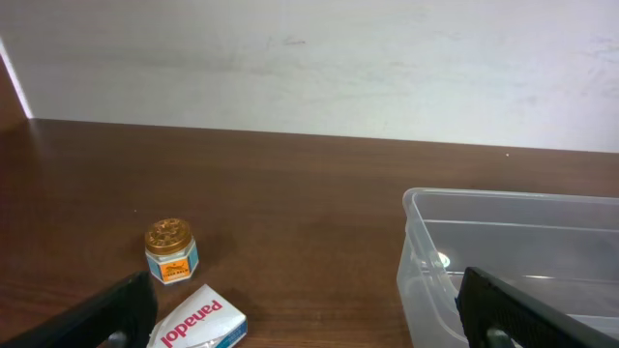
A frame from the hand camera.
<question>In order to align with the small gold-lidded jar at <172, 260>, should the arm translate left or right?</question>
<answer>left</answer>
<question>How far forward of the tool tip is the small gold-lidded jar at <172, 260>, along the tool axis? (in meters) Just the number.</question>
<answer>0.143</answer>
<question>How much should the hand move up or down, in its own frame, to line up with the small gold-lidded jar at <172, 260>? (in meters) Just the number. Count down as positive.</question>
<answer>0.117</answer>
